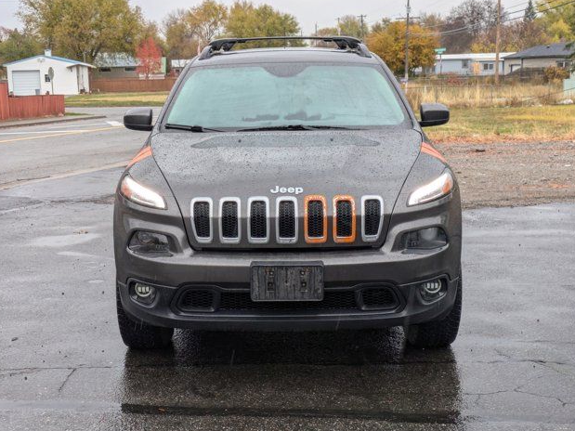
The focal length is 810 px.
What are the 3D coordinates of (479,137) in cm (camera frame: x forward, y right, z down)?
(2029, 483, -195)

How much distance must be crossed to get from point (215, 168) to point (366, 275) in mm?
974

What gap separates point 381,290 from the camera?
3.88m

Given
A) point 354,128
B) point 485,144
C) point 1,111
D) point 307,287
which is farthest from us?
point 1,111

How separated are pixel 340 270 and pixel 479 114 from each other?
30.3 metres

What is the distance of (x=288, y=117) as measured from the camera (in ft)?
16.7

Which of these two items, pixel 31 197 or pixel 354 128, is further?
pixel 31 197

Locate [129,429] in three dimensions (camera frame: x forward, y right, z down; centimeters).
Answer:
(354, -69, 94)

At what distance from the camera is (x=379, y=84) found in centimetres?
544

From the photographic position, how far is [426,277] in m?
3.90

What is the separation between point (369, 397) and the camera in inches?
153

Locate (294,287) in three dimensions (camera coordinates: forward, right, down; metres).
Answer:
(3.75, 0.03, 0.33)

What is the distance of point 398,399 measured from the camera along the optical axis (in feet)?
12.6

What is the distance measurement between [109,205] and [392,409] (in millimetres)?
7300

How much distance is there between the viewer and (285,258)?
3780mm

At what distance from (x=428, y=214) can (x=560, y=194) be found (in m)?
7.26

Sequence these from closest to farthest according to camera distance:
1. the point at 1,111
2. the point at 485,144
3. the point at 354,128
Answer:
the point at 354,128 < the point at 485,144 < the point at 1,111

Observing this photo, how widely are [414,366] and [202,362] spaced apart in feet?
3.78

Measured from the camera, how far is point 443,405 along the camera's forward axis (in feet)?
12.3

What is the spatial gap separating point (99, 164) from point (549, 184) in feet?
27.4

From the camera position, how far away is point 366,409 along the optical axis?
3.74 m

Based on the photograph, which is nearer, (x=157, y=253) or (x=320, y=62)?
(x=157, y=253)
